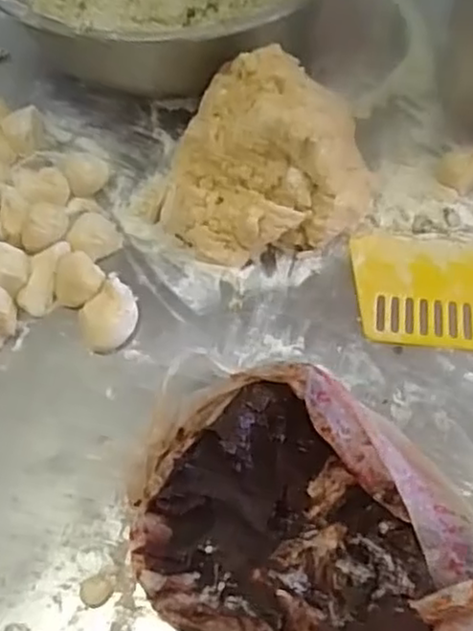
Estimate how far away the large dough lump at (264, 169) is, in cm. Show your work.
Endpoints: (257, 48), (257, 260)
Actual size ≈ 18.7 cm
Apparent size = 260 − 48 = 212 px
Focal length ≈ 700 px
Distance = focal length × actual size / apparent size = 700 × 18.7 / 212 = 61.7 cm
